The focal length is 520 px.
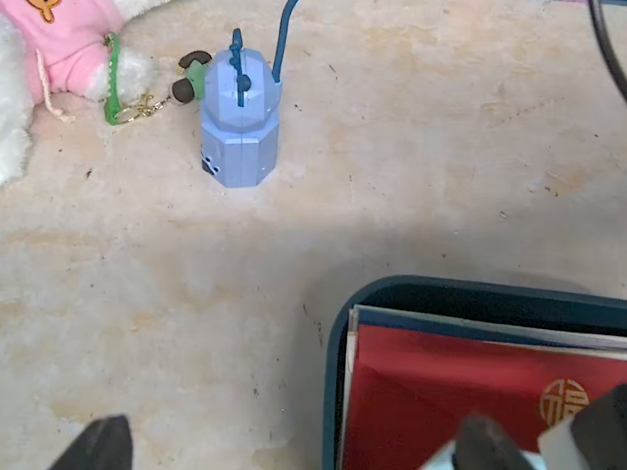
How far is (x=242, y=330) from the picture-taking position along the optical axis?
35.6cm

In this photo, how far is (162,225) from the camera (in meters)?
0.387

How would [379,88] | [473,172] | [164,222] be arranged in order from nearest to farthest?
[164,222], [473,172], [379,88]

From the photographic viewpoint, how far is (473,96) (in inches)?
19.16

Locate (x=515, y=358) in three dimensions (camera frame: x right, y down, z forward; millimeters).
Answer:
(100, 55, 270)

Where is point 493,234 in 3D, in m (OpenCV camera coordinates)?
(0.141, -0.003, 0.412)

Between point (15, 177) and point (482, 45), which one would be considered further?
point (482, 45)

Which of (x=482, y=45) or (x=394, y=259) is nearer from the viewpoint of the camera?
(x=394, y=259)

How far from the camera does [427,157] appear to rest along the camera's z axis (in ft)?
1.456

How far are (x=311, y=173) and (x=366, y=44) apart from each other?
170mm

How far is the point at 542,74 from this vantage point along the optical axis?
0.515 meters

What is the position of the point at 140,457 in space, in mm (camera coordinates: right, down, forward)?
(-99, 117, 316)

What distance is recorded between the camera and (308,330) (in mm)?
361

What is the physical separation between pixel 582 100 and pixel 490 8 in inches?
5.79

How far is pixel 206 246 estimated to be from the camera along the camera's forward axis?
0.382m

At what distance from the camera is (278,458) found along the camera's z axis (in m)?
0.324

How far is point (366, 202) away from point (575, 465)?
0.947 ft

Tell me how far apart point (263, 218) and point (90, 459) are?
315 mm

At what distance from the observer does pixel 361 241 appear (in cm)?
39.7

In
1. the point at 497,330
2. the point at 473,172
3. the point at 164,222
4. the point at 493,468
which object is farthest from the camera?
the point at 473,172

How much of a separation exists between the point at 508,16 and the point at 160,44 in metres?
0.384

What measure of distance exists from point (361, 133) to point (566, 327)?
21.5cm

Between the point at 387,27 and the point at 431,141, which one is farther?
the point at 387,27
